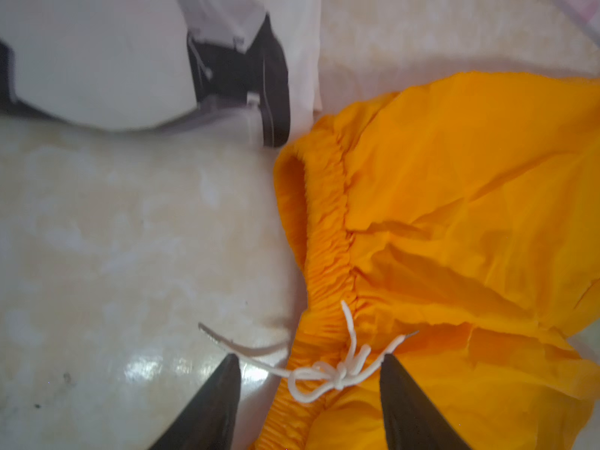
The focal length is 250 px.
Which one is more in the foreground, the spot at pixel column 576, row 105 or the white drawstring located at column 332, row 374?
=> white drawstring located at column 332, row 374
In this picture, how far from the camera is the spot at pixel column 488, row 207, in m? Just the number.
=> 0.245
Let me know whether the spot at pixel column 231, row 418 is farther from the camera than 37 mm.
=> yes
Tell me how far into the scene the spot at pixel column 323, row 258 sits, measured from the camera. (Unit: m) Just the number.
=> 0.185
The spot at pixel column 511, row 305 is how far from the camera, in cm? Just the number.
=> 26.5
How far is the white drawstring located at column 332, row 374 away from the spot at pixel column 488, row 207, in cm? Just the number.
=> 21.3
